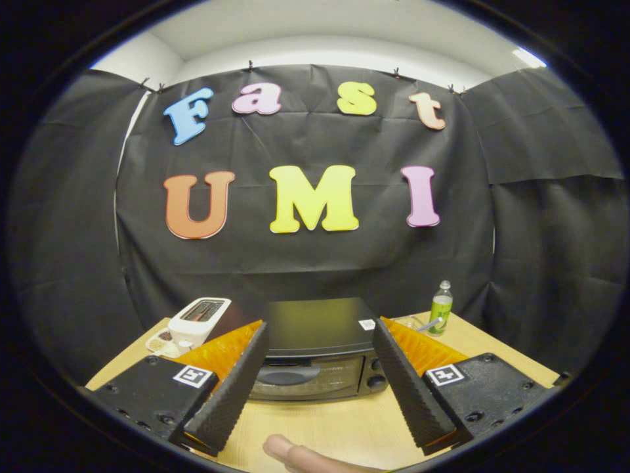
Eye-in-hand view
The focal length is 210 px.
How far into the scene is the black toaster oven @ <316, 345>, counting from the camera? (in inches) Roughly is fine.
Depth: 11 in.
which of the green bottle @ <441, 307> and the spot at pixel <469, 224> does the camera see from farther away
The spot at pixel <469, 224>, it's more distant.
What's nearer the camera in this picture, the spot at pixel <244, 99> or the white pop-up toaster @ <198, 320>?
Should be the white pop-up toaster @ <198, 320>.
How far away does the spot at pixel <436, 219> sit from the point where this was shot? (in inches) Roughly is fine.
The spot at pixel <436, 219> sits about 32 in away.
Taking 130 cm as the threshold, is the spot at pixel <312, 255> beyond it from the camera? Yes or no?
no
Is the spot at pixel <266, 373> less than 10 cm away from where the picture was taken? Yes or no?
no
